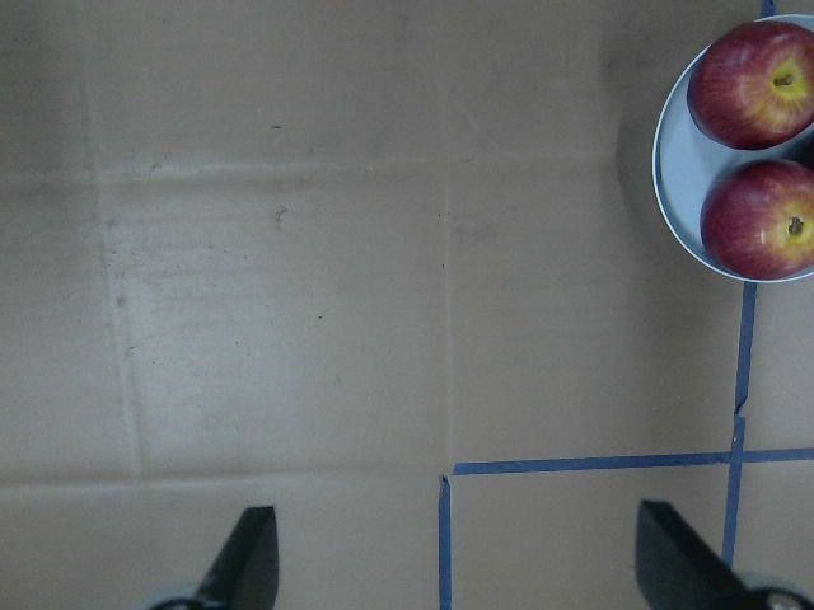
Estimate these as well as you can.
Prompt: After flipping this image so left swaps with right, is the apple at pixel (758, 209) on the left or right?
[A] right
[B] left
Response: [B]

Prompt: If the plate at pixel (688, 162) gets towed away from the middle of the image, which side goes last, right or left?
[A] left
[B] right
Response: [A]

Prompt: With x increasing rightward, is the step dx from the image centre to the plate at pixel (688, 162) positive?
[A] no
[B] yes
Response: [B]

